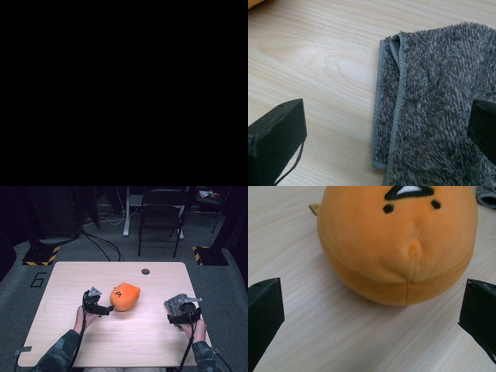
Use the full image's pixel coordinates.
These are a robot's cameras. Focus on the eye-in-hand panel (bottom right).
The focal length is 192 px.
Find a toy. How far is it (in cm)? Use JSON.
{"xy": [396, 236], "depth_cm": 11.4}
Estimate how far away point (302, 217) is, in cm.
23.3
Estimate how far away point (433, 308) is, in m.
0.18
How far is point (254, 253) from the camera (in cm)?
19.5
